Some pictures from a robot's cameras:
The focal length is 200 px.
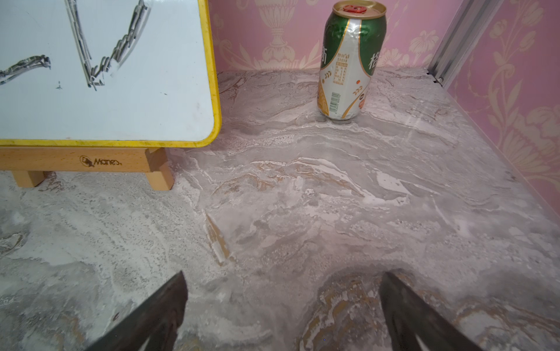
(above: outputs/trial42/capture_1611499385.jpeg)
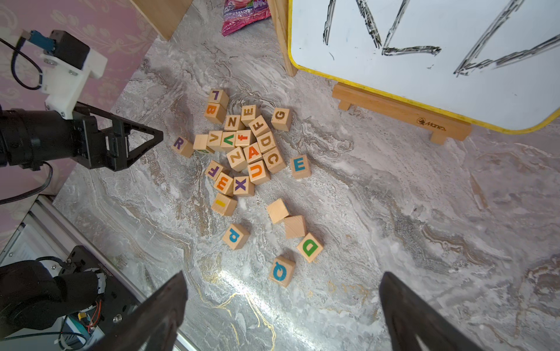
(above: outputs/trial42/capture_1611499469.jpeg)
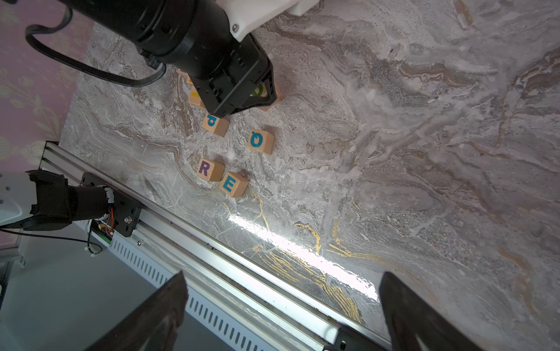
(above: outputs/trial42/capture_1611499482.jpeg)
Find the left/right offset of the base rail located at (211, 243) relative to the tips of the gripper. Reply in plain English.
Roughly 4.7 in to the left for the base rail located at (211, 243).
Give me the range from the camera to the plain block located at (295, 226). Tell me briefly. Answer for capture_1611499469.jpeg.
12.0 in from the camera.
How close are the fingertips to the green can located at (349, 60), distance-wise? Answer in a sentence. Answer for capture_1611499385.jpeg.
The gap is 8.4 in.
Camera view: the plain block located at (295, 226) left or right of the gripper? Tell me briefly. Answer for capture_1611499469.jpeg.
Right, judging by the image.
